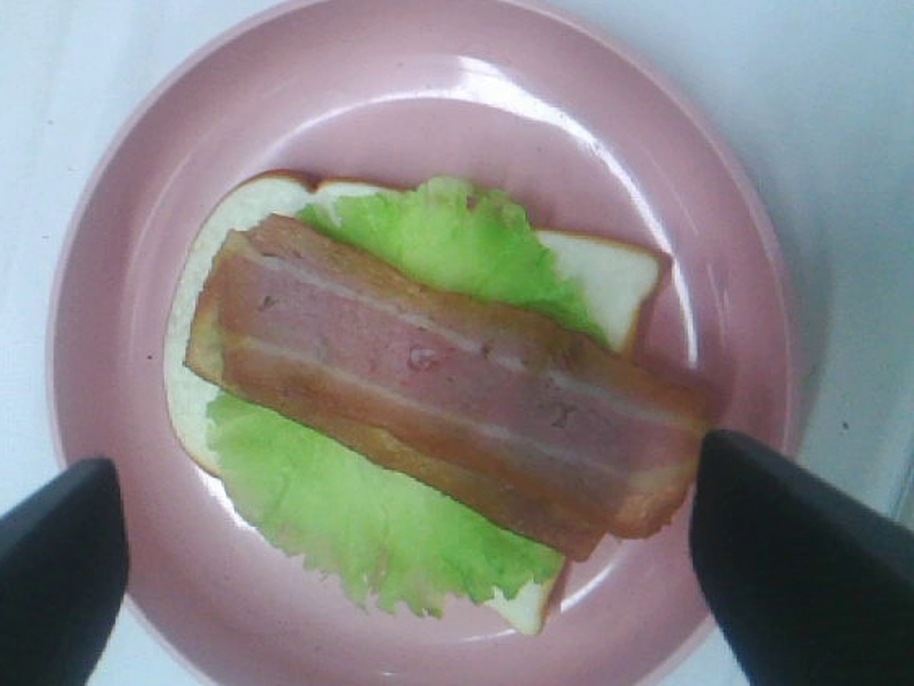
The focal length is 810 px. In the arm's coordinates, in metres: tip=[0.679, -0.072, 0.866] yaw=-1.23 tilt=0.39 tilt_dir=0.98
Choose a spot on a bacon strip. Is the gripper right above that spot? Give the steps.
Bacon strip: at (511, 412)
Going straight down, the gripper lands at: (473, 391)
Error right in the image ~ 0.010 m
Error up in the image ~ -0.005 m
Image right, in the arm's axes = (cos(yaw), sin(yaw)) = (cos(-1.23), sin(-1.23)) = (0.334, -0.942)
Image up, in the arm's axes = (-sin(yaw), cos(yaw)) = (0.942, 0.334)
Move = error right * image right + error up * image up = 0.010 * (0.334, -0.942) + (-0.005) * (0.942, 0.334) = (-0.001, -0.011) m
Goal = tip + move = (0.679, -0.072) + (-0.001, -0.011) = (0.678, -0.083) m
Length of the move = sqrt((-0.001)**2 + (-0.011)**2) = 0.011 m
Lined up (within 0.02 m)? 0.011 < 0.02, so yes
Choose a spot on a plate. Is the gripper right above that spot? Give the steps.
Plate: at (391, 82)
Going straight down, the gripper lands at: (473, 391)
Error right in the image ~ -0.029 m
Error up in the image ~ 0.088 m
Image right, in the arm's axes = (cos(yaw), sin(yaw)) = (cos(-1.23), sin(-1.23)) = (0.334, -0.942)
Image up, in the arm's axes = (-sin(yaw), cos(yaw)) = (0.942, 0.334)
Move = error right * image right + error up * image up = -0.029 * (0.334, -0.942) + 0.088 * (0.942, 0.334) = (0.073, 0.057) m
Goal = tip + move = (0.679, -0.072) + (0.073, 0.057) = (0.752, -0.015) m
Length of the move = sqrt(0.073**2 + 0.057**2) = 0.093 m
Lined up (within 0.02 m)? 0.093 >= 0.02, so no
